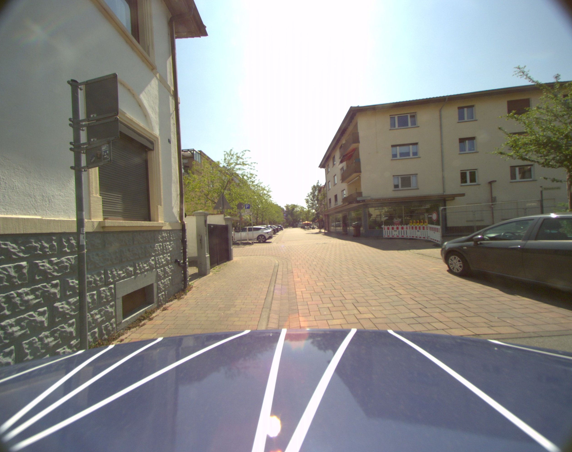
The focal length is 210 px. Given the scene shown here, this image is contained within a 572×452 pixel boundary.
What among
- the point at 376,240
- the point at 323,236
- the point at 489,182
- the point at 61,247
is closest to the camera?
the point at 61,247

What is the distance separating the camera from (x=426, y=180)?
18707 millimetres

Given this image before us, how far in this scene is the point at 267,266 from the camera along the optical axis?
8.15 metres

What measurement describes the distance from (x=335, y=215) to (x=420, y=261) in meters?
23.5

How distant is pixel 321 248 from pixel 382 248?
138 inches

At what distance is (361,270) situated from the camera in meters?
6.87

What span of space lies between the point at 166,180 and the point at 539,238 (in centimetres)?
711

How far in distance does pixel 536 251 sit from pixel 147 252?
6.82 meters

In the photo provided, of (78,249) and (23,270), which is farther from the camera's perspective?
(78,249)

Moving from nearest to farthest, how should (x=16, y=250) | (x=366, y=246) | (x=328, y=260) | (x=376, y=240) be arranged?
(x=16, y=250)
(x=328, y=260)
(x=366, y=246)
(x=376, y=240)

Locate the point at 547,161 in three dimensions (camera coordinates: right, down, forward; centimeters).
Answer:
(858, -211, 683)

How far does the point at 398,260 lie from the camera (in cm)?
827

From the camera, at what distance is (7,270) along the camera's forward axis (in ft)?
5.86

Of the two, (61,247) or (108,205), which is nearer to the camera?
(61,247)

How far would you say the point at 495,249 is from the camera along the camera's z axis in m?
4.34

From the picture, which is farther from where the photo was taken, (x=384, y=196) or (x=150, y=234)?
(x=384, y=196)

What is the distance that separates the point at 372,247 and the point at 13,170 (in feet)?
42.6

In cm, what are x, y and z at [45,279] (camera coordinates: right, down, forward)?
(-241, 54, 205)

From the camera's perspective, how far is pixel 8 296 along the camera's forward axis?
1.78m

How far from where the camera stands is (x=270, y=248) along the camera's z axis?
14.0 metres

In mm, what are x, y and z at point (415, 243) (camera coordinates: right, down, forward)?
(8249, 1136, 13222)

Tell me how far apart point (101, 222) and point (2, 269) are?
3.83 feet

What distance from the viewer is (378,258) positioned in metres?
8.75
